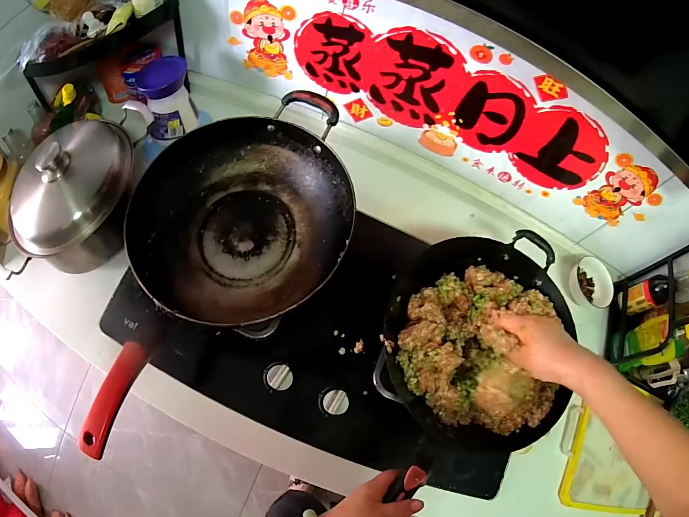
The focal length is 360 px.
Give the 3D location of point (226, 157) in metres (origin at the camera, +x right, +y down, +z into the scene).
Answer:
(-0.197, -0.168, 0.560)

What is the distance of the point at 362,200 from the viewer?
2.225ft

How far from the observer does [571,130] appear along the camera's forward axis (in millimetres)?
469

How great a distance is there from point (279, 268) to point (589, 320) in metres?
0.69

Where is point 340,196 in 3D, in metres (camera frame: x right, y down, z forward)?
(-0.006, -0.093, 0.533)

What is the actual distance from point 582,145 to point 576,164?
0.160 feet

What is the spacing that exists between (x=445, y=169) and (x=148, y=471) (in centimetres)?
135.3

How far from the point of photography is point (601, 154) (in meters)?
0.47

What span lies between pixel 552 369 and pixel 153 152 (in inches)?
30.14

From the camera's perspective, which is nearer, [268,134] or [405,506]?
[405,506]

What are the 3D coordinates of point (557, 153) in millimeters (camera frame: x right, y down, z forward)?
(360, -187, 524)

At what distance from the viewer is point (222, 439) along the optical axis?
1.556ft

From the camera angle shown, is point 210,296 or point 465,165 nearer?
point 210,296

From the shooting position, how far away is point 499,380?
15.47 inches

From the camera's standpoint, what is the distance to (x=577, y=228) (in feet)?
2.10

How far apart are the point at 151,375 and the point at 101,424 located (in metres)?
0.20

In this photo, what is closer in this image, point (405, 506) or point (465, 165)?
point (405, 506)

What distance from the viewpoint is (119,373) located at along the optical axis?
12.63 inches

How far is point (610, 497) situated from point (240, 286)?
84.8 centimetres

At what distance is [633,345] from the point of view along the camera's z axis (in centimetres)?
56.1

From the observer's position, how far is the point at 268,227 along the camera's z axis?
0.56m
